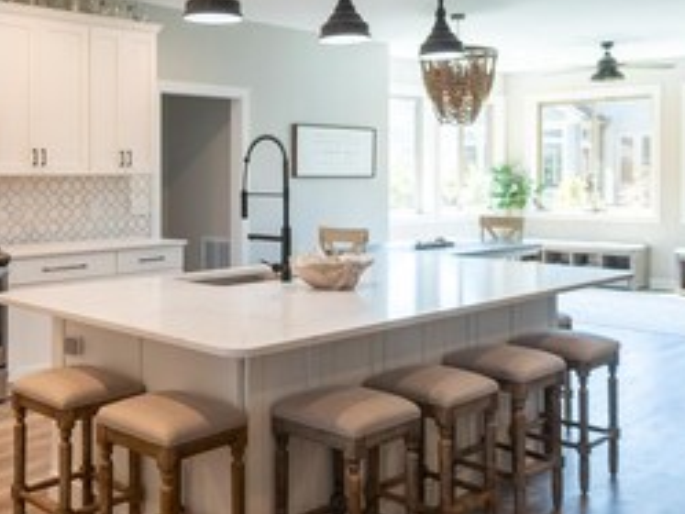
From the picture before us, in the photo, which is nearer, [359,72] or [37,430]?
[37,430]

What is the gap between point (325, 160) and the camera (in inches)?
314

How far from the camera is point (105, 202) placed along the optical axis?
6159mm

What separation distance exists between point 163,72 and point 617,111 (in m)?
6.71

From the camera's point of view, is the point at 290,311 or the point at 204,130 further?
the point at 204,130

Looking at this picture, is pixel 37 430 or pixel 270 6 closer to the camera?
pixel 37 430

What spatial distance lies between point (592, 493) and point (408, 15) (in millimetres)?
4183

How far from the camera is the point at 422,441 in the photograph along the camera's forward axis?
3.16 metres

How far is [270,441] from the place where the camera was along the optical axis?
2.97 meters

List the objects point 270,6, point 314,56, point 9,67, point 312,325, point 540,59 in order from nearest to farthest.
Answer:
point 312,325 → point 9,67 → point 270,6 → point 314,56 → point 540,59

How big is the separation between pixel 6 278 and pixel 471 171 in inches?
313

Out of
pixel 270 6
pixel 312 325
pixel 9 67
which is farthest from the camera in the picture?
pixel 270 6

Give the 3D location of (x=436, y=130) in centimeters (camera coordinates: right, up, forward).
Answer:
(116, 168, 1117)

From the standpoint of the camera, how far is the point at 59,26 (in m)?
5.34

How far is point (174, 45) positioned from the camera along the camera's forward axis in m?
6.48

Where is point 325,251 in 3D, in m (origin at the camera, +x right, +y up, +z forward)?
(-0.09, 0.04, 4.00)

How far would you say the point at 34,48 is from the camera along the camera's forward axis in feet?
17.1

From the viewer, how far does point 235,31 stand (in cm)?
696

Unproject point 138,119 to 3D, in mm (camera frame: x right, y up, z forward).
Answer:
(-1473, 992, 5904)

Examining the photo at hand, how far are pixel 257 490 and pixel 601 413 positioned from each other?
2946mm

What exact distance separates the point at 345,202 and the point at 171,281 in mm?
4619

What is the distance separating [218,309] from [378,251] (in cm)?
286

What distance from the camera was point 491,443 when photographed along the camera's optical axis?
339cm
